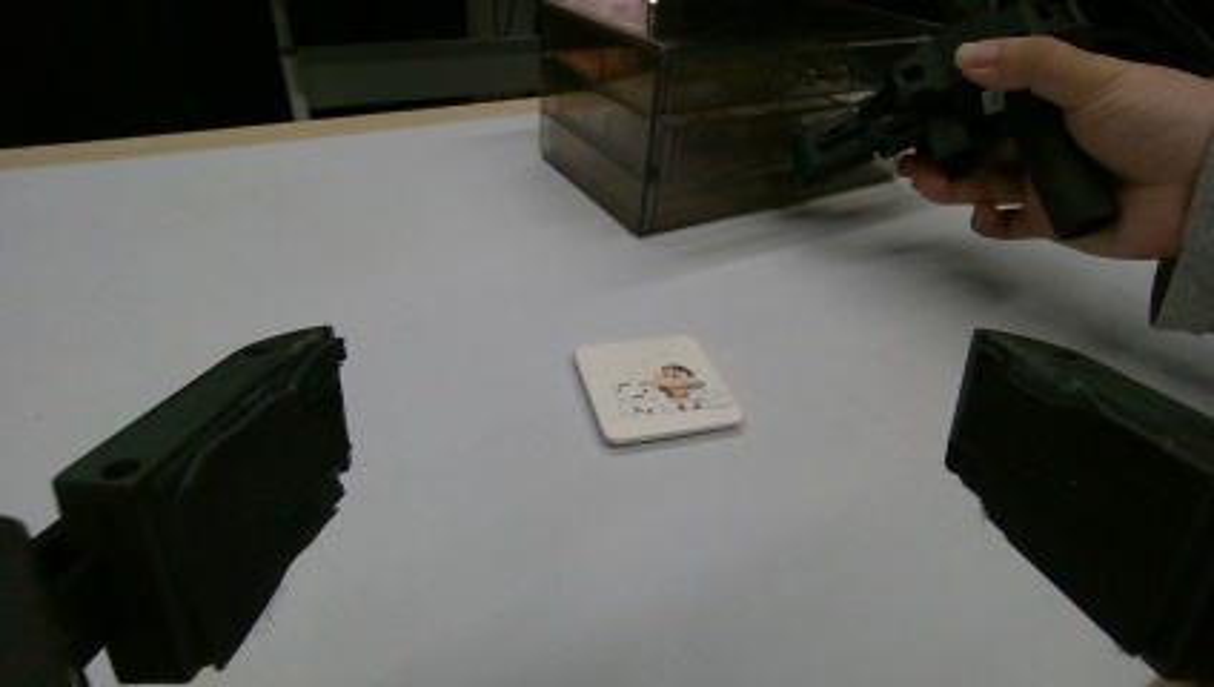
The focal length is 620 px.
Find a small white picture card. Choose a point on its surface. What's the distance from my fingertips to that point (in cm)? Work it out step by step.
Where the fingertips would meet: at (660, 385), depth: about 11.4 cm
Small white picture card: at (659, 393), depth: about 25.2 cm
Forward = object depth - fingertip depth = 25.2 - 11.4 = 13.8 cm
Right of the fingertips: about 1.2 cm
Down from the fingertips: about 1.3 cm
Straight-line distance = sqrt(forward^2 + right^2 + down^2) = sqrt(13.8^2 + 1.2^2 + 1.3^2) = 13.9 cm
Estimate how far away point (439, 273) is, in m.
0.319
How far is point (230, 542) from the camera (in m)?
0.068
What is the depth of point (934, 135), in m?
0.321
